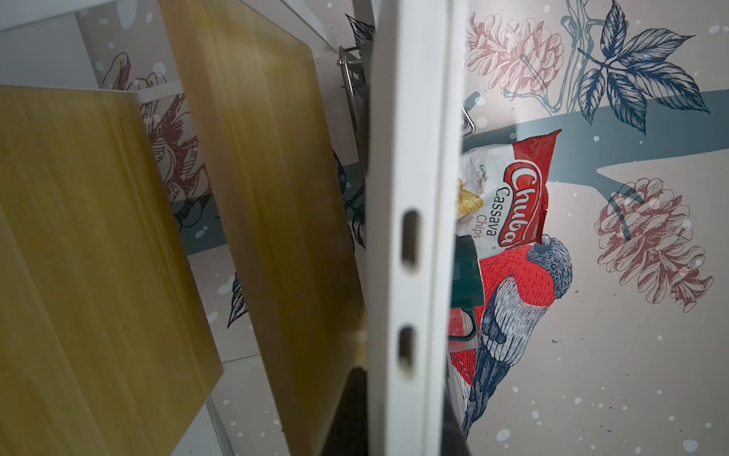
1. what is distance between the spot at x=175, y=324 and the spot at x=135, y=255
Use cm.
Roughly 7.5cm.
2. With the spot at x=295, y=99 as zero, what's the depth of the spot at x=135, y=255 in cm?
About 8.1cm further away.
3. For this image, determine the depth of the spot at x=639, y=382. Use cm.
Its depth is about 59.3cm.
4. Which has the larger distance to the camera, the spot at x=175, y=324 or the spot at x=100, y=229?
The spot at x=175, y=324.
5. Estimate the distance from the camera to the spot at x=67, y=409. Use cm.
The spot at x=67, y=409 sits about 24.9cm away.
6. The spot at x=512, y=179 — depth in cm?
It's about 41.5cm away.
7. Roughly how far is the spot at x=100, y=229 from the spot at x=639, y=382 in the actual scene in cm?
Roughly 80.9cm in a straight line.
